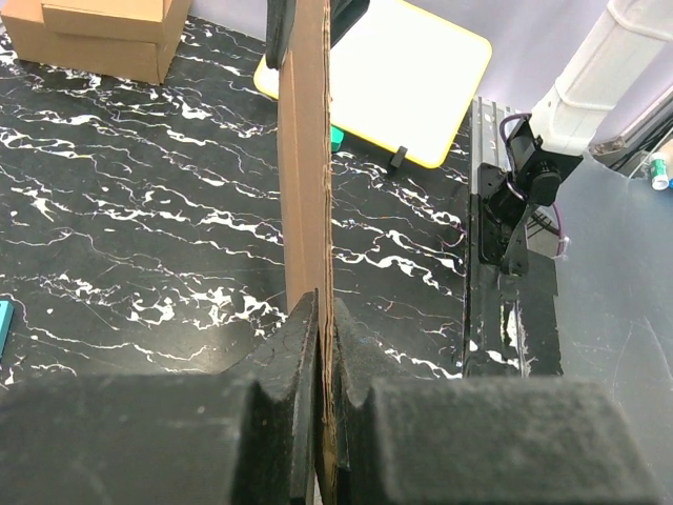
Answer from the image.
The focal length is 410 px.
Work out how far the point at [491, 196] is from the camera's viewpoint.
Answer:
It's 23.2 inches away.
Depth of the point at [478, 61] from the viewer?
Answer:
The camera is 23.2 inches from the point at [478, 61].
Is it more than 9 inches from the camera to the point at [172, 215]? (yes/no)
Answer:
yes
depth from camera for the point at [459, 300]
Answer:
19.8 inches from the camera.
